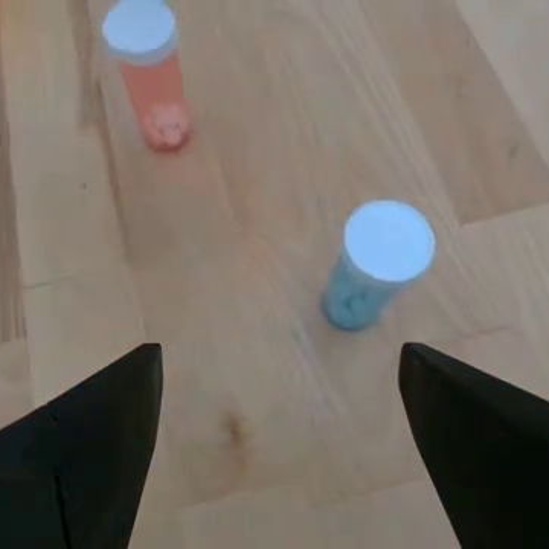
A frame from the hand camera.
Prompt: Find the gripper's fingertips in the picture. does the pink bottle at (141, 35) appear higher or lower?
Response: Higher.

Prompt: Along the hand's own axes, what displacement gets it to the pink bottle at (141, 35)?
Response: 4.3 centimetres left; 7.4 centimetres up; 9.6 centimetres forward.

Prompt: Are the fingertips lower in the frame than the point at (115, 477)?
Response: No.

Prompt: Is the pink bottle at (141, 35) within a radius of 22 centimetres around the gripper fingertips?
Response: Yes.

